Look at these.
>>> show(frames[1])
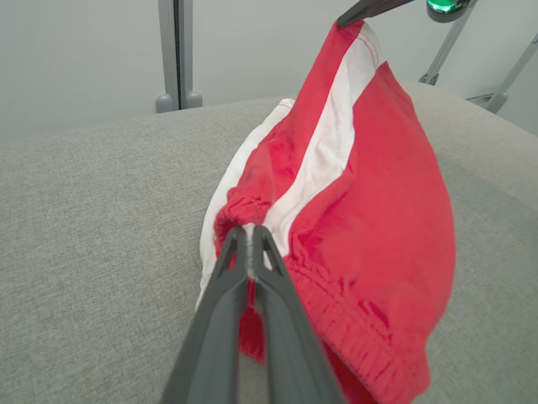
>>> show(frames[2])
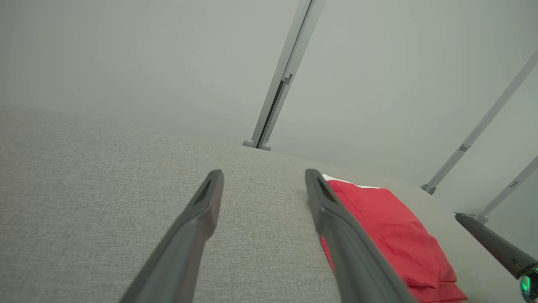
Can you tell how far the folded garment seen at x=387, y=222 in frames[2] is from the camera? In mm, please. I'd say 267 mm.
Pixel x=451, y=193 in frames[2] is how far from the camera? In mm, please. Somewhere near 1218 mm.
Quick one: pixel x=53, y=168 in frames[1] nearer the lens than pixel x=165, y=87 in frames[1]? Yes.
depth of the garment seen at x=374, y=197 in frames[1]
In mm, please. Estimated at 208 mm.
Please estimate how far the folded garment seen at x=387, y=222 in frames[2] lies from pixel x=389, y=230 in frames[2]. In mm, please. About 11 mm apart.
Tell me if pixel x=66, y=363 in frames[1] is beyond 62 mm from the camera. Yes.
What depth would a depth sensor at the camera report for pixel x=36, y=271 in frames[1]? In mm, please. The camera is 157 mm from pixel x=36, y=271 in frames[1].
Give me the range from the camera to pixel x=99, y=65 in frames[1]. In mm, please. Maybe 513 mm.
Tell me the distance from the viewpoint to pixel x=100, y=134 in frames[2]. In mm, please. Close to 296 mm.
